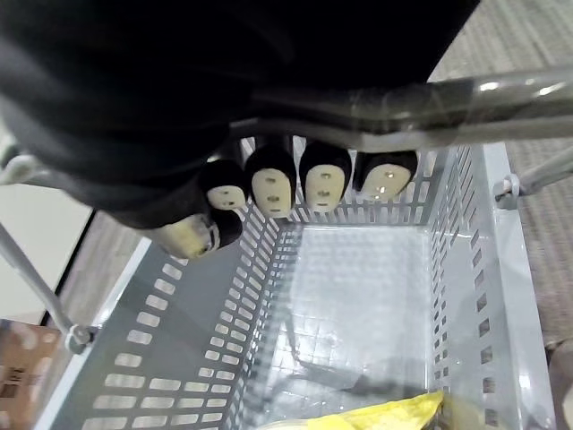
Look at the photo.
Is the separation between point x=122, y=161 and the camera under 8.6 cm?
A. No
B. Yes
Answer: B.
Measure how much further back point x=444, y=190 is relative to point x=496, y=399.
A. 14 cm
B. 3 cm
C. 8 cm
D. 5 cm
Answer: A.
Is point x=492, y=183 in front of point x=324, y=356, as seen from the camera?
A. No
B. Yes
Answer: B.
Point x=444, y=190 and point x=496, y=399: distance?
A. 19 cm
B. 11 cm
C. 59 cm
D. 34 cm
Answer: A.
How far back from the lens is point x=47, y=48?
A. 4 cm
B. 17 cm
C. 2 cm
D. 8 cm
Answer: A.
